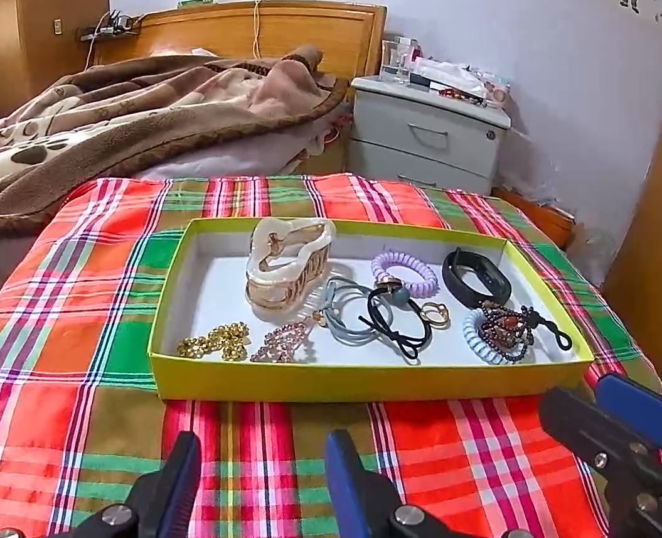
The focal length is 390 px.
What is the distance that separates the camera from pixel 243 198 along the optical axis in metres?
0.388

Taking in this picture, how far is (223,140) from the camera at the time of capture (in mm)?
620

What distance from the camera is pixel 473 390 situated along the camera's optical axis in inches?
8.15

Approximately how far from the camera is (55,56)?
1.333 metres

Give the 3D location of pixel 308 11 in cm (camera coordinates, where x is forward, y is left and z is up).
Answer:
(118.9, 3.1, 95.1)

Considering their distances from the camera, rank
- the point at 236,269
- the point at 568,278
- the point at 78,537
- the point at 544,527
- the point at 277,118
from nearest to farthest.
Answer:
the point at 78,537
the point at 544,527
the point at 236,269
the point at 568,278
the point at 277,118

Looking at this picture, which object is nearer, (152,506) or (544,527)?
(152,506)

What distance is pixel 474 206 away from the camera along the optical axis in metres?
0.467

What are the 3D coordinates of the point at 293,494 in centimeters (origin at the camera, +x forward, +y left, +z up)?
(15.4, 1.4, -10.2)

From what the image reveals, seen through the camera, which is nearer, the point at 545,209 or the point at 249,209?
the point at 249,209

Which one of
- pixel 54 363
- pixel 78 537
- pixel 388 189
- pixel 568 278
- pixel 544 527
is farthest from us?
pixel 388 189

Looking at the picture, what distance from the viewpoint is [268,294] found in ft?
0.764

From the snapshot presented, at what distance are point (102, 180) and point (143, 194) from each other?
0.065 meters

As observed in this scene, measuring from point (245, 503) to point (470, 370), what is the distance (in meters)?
0.133

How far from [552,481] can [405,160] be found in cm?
88.7

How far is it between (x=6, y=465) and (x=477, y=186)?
102.1 cm

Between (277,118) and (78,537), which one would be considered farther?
(277,118)

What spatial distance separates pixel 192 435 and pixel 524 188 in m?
1.257

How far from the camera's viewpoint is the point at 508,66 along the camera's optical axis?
112.1 cm

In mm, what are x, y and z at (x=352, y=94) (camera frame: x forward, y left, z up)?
(977, -74, 476)

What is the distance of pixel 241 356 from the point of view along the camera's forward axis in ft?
0.696

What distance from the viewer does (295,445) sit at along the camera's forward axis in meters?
0.176

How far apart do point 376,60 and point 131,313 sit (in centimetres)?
123.8
